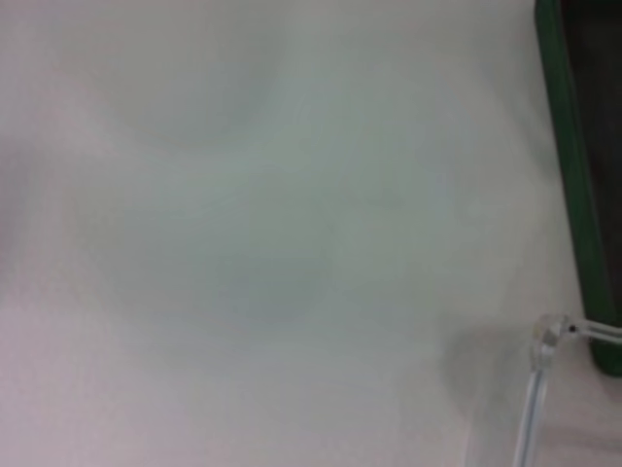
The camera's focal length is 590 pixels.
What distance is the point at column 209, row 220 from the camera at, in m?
0.230
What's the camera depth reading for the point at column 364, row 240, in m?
0.234
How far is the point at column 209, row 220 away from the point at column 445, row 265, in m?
0.095
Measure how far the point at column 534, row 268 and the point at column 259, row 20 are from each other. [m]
0.154
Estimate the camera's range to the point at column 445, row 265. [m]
0.235
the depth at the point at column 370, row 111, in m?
0.247
